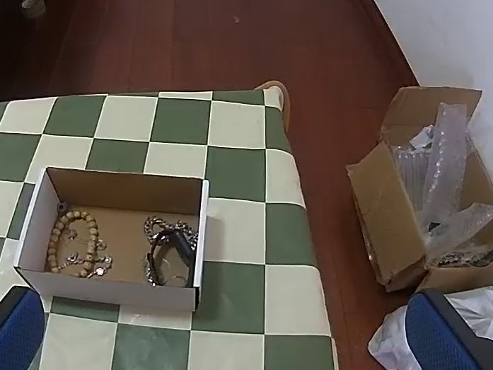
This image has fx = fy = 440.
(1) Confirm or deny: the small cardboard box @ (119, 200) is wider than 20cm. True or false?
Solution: false
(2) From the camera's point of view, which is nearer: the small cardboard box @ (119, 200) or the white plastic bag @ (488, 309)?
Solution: the small cardboard box
